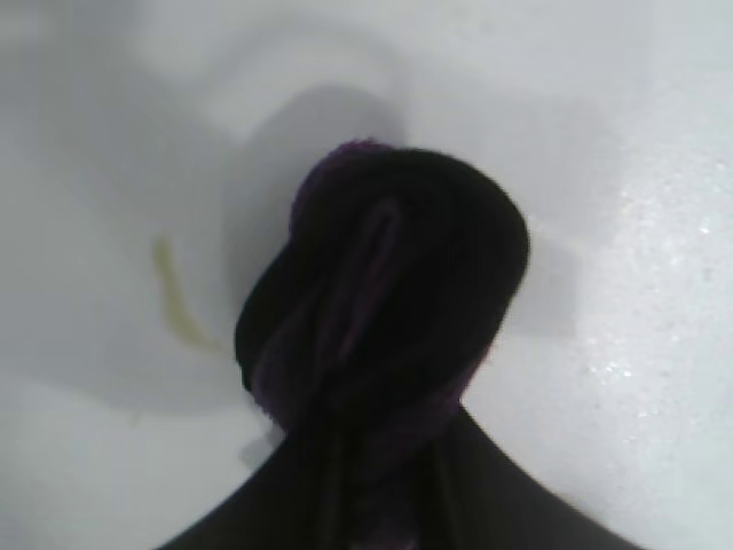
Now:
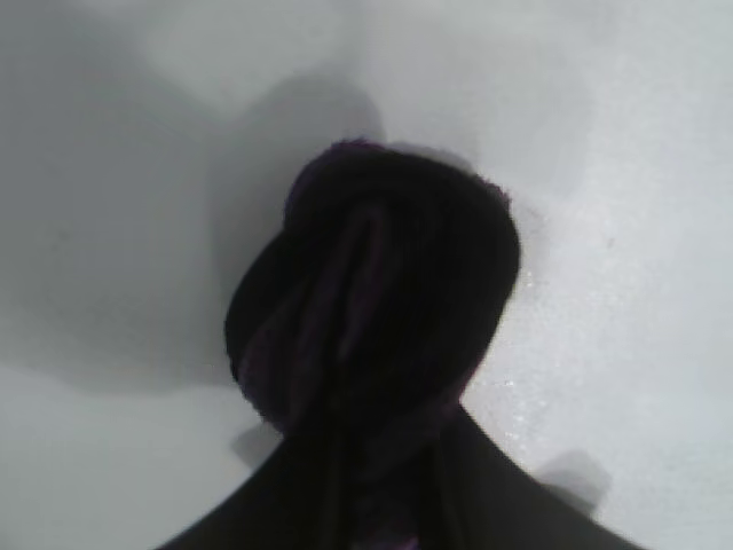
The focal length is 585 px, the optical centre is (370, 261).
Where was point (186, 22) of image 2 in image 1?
out of view
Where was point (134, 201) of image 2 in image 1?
[339, 126]
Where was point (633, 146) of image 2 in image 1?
out of view
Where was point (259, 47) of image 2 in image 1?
out of view
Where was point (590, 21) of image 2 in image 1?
out of view
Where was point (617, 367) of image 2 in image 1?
out of view
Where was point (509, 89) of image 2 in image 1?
out of view
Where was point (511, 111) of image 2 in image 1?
out of view
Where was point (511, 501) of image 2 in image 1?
on the gripper
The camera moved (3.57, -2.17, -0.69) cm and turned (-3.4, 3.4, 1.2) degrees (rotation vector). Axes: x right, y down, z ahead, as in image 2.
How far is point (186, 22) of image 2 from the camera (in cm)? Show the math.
In image 1: out of view, so can't triangulate
Depth ≈ 11.3 cm
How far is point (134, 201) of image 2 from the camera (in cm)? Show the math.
In image 1: (339, 126)
Lens distortion: small
Corrected for the turn = (339, 126) rotated by (3.4, -3.4, -1.2) degrees = (300, 89)
Parallax in x = 300 - 134 = 166 px
Pixels from centre = 300 - 370 = -70 px
Depth = (focal length × move right - pixels from centre × move ahead) / parallax = (585 × 3.57 - (-70) × (-0.69)) / 166 = (2088.45 - 48.3) / 166 = 2040.15 / 166 = 12.3 cm
